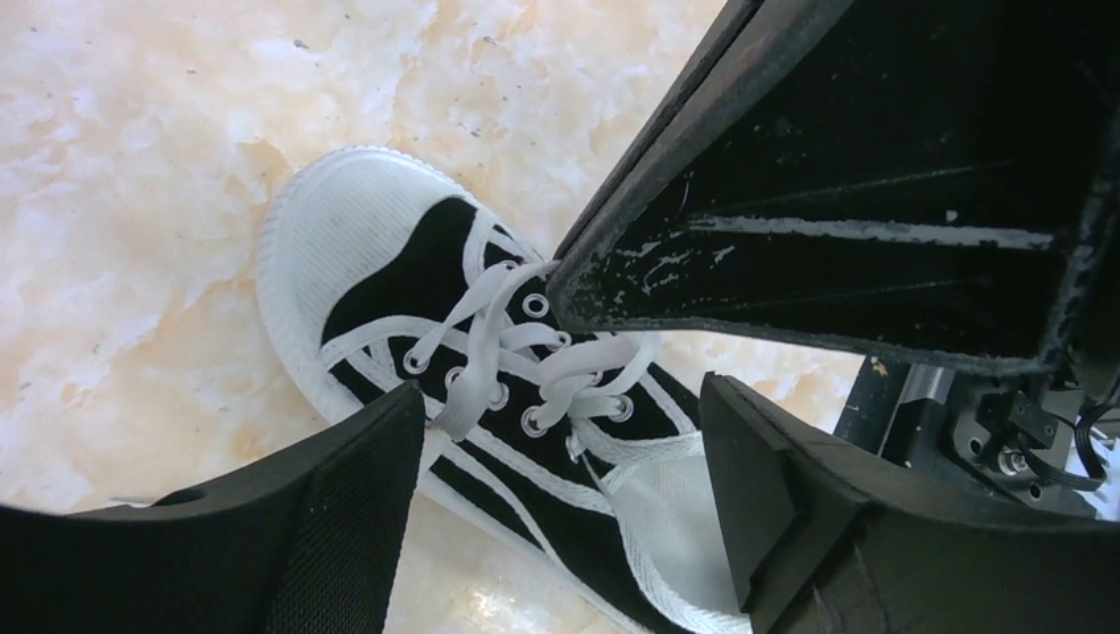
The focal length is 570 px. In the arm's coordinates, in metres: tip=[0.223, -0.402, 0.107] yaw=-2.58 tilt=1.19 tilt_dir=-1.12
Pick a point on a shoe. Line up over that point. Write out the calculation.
Shoe: pixel (402, 297)
Where the gripper would land: (553, 401)
Gap right in the image ≈ -0.045 m
Gap up in the image ≈ 0.037 m
Image right, in the arm's axes = (cos(yaw), sin(yaw)) = (cos(-2.58), sin(-2.58)) = (-0.846, -0.533)
Image up, in the arm's axes = (-sin(yaw), cos(yaw)) = (0.533, -0.846)
Move = gap right × image right + gap up × image up = -0.045 × (-0.846, -0.533) + 0.037 × (0.533, -0.846) = (0.058, -0.007) m
New position = tip + move = (0.223, -0.402) + (0.058, -0.007) = (0.281, -0.409) m
Distance to move = √(0.058² + (-0.007)²) = 0.058 m
Lined up before the move (within 0.02 m)? 0.058 ≥ 0.02, so no
